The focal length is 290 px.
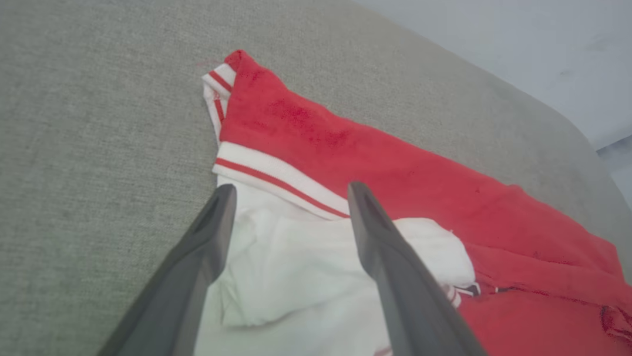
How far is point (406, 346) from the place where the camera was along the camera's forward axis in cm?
6.1

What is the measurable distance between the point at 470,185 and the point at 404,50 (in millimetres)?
180

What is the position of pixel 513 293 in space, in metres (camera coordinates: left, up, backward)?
(-0.154, -0.090, -0.229)

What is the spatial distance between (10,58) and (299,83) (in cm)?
17.1

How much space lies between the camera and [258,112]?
6.71 inches

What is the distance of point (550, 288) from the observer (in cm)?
24.0

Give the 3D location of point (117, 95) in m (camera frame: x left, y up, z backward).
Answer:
(0.111, 0.046, -0.153)

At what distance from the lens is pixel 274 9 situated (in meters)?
0.26

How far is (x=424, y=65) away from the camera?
338 mm

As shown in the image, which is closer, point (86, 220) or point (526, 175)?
point (86, 220)

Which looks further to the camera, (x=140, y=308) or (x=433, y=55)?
(x=433, y=55)

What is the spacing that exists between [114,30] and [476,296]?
305mm

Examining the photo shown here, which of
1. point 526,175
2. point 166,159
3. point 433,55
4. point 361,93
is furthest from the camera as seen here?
point 433,55

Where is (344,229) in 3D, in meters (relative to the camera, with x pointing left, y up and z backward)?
(-0.016, -0.029, -0.164)

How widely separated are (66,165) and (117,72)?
6.4cm

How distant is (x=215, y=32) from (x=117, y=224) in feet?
0.51

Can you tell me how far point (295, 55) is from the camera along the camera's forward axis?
237 millimetres

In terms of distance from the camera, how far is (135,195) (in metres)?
0.14

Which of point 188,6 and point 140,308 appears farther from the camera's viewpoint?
point 188,6

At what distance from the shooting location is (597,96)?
0.78 m

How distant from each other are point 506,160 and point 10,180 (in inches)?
15.35

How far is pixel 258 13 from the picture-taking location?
0.802ft

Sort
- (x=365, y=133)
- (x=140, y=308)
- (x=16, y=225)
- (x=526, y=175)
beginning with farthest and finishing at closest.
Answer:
(x=526, y=175) → (x=365, y=133) → (x=16, y=225) → (x=140, y=308)
